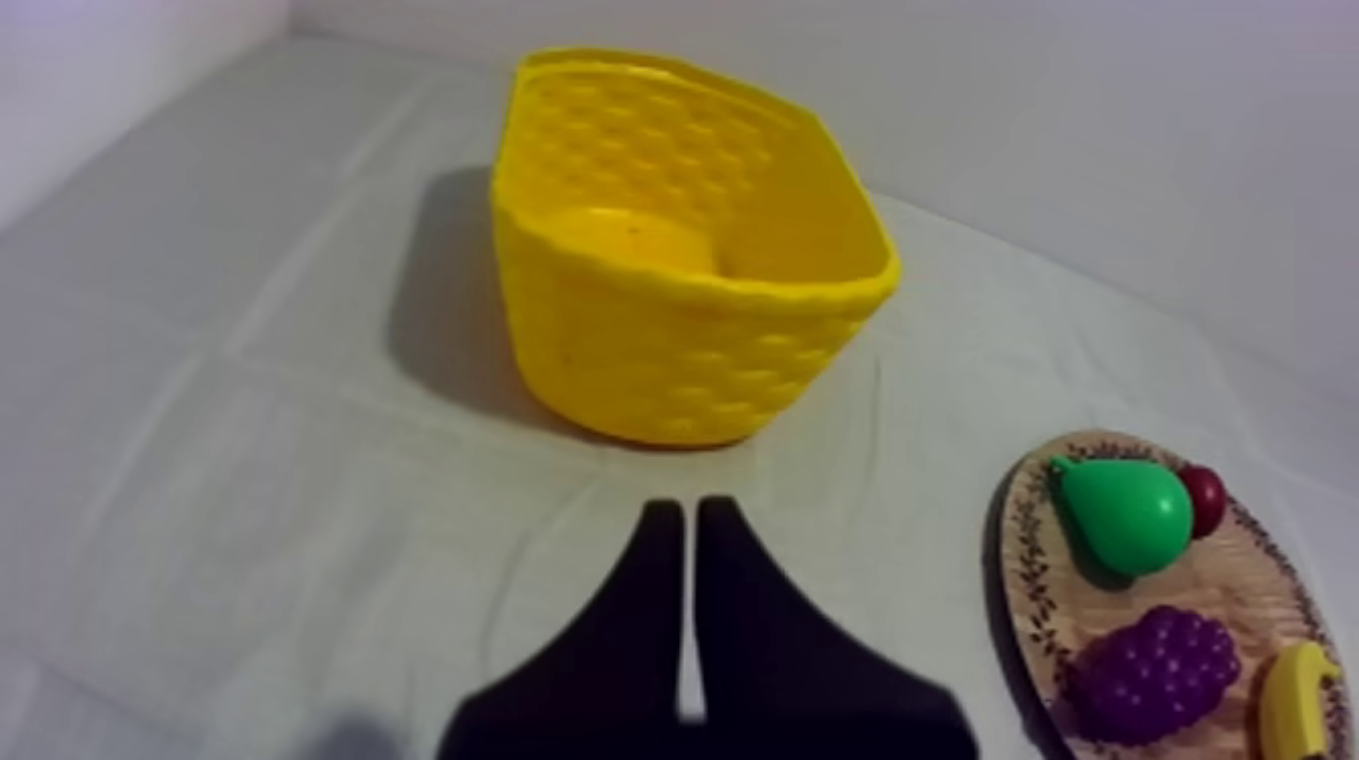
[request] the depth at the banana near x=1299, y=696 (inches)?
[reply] 13
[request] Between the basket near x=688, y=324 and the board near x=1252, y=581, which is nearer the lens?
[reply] basket
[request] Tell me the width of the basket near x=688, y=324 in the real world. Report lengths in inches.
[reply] 7
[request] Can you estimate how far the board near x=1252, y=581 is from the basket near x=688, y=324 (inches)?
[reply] 18
